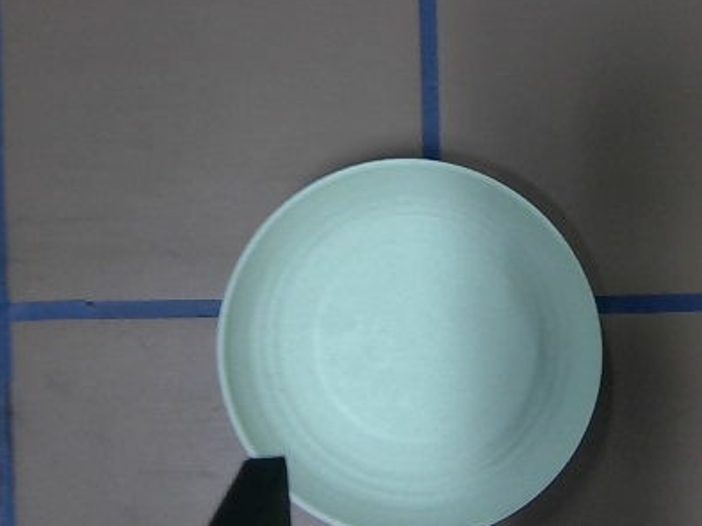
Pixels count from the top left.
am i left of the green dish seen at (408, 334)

no

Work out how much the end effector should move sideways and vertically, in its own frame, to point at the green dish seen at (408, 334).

left by 4.7 cm; down by 6.1 cm

